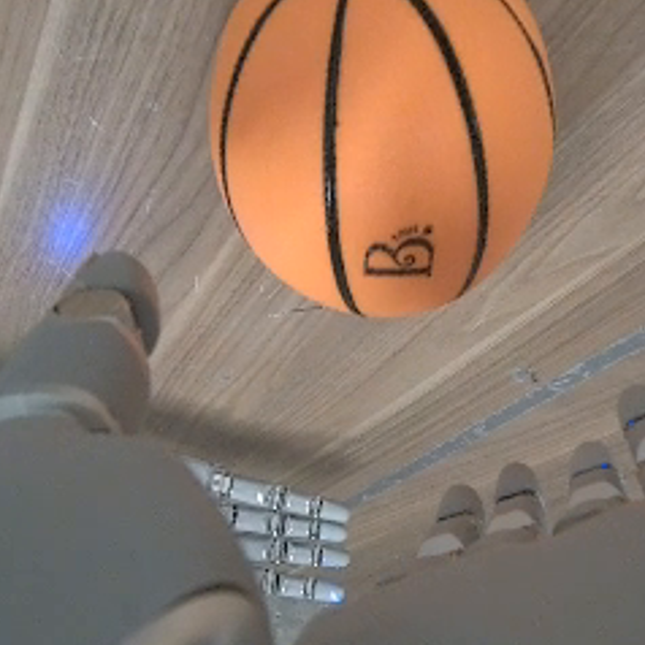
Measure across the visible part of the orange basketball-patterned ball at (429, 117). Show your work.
Actual span ≈ 10.4 cm
Edge pixels: (210, 117), (554, 117)
Span in pixels = 554 - 210 = 344 px
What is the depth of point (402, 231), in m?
0.174
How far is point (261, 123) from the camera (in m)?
0.170
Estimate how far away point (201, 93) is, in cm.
26.3
